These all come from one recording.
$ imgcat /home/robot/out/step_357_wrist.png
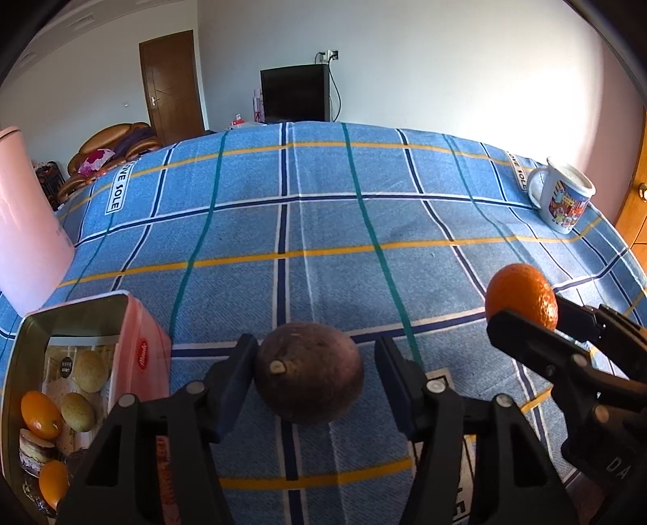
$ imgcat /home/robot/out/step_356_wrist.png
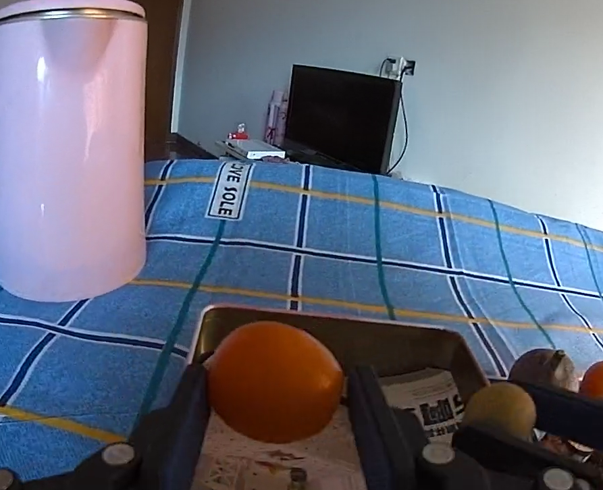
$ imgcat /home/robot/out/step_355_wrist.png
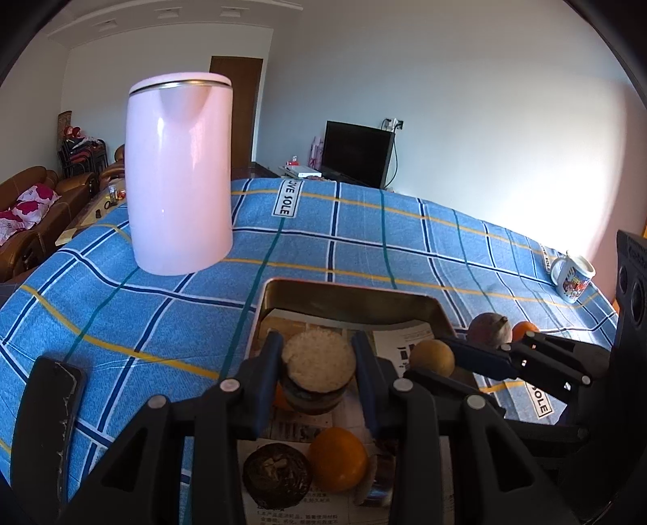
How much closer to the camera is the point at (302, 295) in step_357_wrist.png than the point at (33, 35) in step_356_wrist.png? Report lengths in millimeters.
27
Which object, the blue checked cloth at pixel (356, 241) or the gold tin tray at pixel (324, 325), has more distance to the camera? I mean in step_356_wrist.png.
blue checked cloth
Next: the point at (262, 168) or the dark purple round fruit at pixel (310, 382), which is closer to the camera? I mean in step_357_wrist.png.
dark purple round fruit at pixel (310, 382)
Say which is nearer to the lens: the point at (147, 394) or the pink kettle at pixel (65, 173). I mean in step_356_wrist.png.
point at (147, 394)
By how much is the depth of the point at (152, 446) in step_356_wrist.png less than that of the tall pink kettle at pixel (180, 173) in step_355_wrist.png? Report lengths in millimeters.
122
